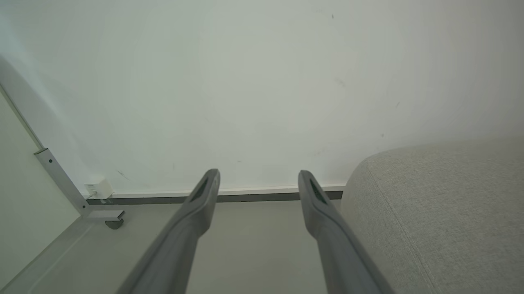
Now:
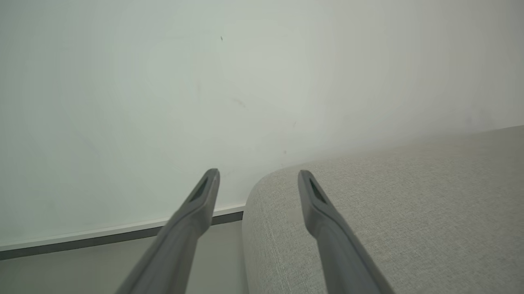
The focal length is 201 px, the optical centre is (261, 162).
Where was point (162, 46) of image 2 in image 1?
[275, 30]
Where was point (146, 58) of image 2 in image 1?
[260, 42]
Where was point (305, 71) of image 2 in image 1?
[420, 45]
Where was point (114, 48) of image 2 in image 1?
[235, 35]
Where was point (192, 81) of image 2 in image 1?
[298, 62]
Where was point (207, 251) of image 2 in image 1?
[293, 221]
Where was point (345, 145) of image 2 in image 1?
[457, 131]
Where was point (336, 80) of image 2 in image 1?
[457, 54]
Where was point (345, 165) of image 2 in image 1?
[470, 149]
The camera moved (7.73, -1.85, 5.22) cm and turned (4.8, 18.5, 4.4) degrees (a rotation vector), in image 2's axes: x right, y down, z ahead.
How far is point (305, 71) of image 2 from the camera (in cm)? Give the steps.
In image 1: (420, 45)
Lens distortion: too large to triangulate
Depth ≈ 55.2 cm
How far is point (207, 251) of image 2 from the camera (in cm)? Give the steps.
In image 1: (293, 221)
Lens distortion: small
Corrected for the turn = (293, 221) rotated by (-4.8, -18.5, -4.4) degrees = (233, 240)
Parallax in x = 233 − 207 = 26 px
Pixels from centre = 233 − 261 = -28 px
Depth = (focal length × move right − pixels from centre × move ahead) / parallax = (201 × 7.73 − (-28) × 5.22) / 26 = (1553.73 − (-146.16)) / 26 = 1699.89 / 26 = 65.4 cm
